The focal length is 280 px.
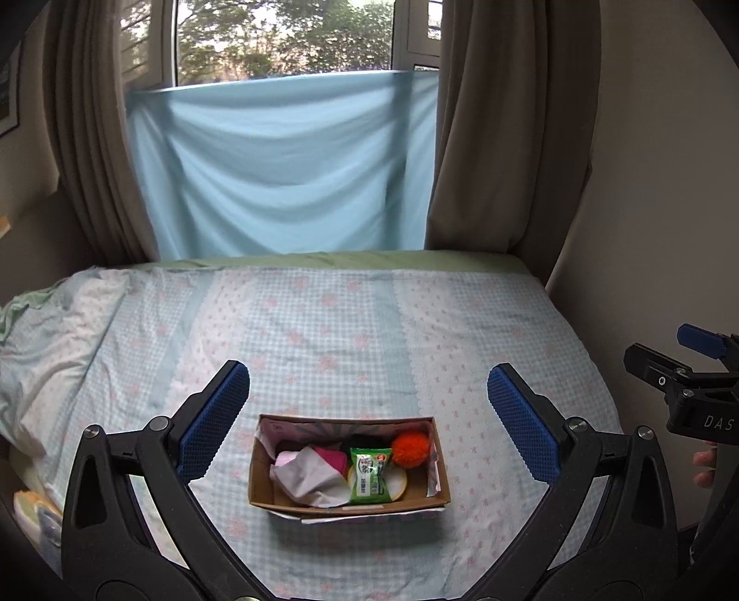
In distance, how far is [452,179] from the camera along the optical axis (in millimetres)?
849

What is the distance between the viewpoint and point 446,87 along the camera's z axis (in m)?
0.701

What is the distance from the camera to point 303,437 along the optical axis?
479mm

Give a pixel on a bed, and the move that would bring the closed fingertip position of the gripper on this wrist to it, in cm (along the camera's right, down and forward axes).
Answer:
(333,323), offset (-9.7, 7.3, 61.3)

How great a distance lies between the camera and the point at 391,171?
1.035 m

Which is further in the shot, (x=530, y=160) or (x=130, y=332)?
(x=530, y=160)

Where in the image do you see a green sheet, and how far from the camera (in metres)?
[415,259], 0.970 metres

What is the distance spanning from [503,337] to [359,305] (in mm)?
412

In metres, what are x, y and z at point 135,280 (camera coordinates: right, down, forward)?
(-0.884, -0.010, 0.801)

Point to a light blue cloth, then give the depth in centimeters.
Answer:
(281, 167), 97.3 centimeters

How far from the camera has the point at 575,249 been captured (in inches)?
34.49

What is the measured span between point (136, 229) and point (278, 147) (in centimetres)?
66.9

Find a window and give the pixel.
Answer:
(281, 36)

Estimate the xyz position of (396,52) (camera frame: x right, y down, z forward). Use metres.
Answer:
(0.090, -0.804, 0.749)

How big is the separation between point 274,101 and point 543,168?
97.0 centimetres

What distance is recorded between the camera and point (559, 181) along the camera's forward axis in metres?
0.805

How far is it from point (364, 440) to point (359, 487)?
0.321 feet

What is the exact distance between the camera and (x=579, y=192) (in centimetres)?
79.2

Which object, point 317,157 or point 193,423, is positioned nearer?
point 193,423

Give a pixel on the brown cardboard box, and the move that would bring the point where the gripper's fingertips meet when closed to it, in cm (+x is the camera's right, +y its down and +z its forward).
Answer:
(349, 502), offset (-3.5, 34.3, 25.2)

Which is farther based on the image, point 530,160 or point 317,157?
point 317,157

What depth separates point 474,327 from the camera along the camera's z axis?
29.13 inches
